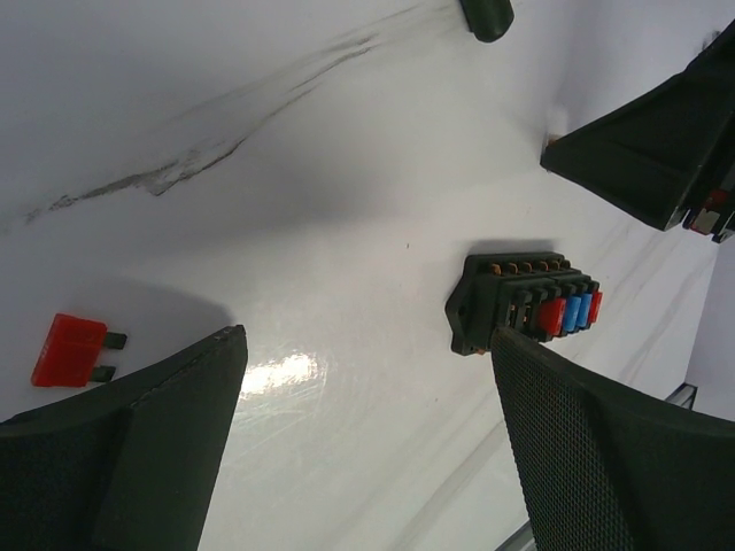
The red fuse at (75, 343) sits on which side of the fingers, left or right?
left
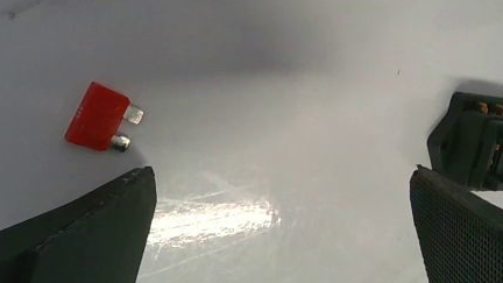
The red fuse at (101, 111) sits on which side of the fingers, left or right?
left
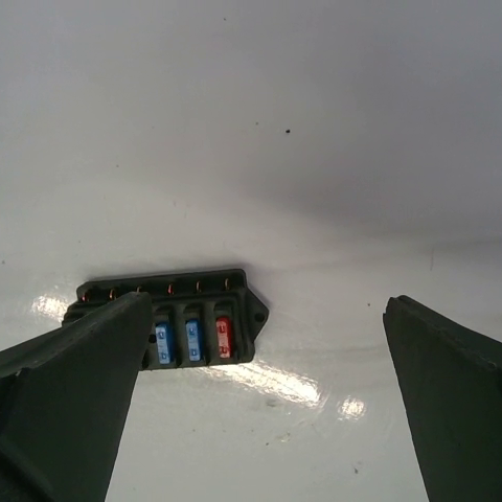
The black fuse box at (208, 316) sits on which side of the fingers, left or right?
left
